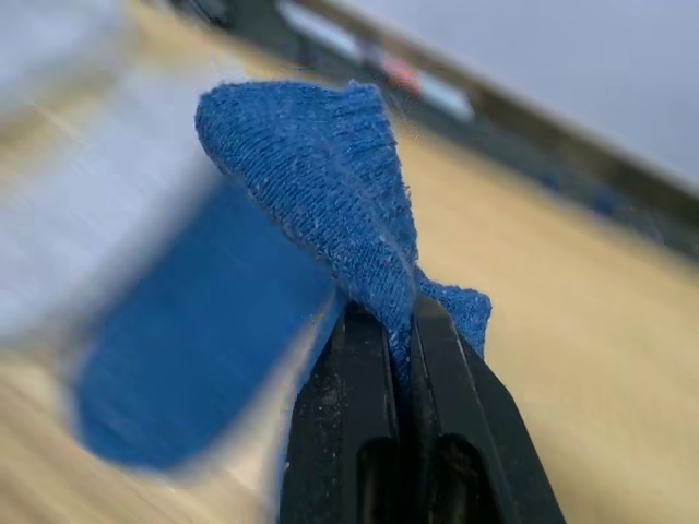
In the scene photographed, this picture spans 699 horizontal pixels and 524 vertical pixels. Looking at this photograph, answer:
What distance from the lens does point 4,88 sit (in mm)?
268

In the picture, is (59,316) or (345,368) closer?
(345,368)

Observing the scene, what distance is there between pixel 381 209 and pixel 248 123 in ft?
0.112

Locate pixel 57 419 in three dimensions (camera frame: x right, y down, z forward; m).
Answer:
(-0.137, 0.076, 0.198)

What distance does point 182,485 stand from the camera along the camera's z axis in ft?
0.619

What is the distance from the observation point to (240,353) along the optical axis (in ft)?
0.671

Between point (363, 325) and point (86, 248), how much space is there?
21.3 cm

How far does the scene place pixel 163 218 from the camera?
23.2cm

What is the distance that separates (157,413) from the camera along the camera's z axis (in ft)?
0.638

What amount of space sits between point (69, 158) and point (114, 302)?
10.4 cm

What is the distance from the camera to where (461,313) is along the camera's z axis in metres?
0.106

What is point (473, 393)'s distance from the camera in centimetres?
6.4

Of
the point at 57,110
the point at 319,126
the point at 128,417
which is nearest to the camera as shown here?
the point at 319,126

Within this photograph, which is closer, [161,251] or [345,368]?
[345,368]

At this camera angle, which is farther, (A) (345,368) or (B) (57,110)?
(B) (57,110)

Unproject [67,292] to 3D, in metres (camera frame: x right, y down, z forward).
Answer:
(-0.146, 0.017, 0.218)

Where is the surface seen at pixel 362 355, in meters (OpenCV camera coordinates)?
(0.002, 0.016, 0.070)

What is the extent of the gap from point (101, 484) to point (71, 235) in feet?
0.423

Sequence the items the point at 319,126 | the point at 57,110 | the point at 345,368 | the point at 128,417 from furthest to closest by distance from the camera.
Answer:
the point at 57,110 > the point at 128,417 > the point at 319,126 > the point at 345,368

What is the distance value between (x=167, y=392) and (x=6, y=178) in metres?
0.164

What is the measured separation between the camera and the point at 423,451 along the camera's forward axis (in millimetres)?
61

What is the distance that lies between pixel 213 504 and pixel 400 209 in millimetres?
162

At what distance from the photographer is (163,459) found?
0.189m
